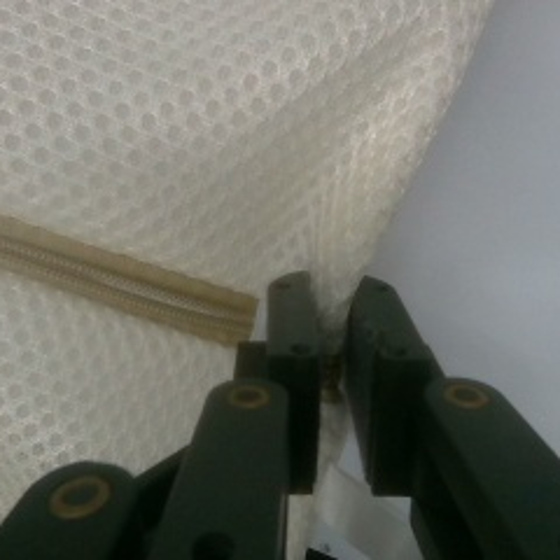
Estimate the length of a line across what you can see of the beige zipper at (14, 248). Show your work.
Real size ≈ 1.1 cm
Endpoints: (9, 267), (23, 223)
Size in the image = √((23 − 9)² + (267 − 223)²) = 46 px
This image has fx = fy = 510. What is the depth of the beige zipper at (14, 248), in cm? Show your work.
Distance = focal length × real size / size in the image = 510 × 1.1 / 46 = 12.2 cm
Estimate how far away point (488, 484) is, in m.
0.052
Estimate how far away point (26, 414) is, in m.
0.129
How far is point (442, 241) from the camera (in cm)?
15.9
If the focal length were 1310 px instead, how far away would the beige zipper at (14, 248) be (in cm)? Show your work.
Distance = focal length × real size / size in the image = 1310 × 1.1 / 46 = 31.3 cm
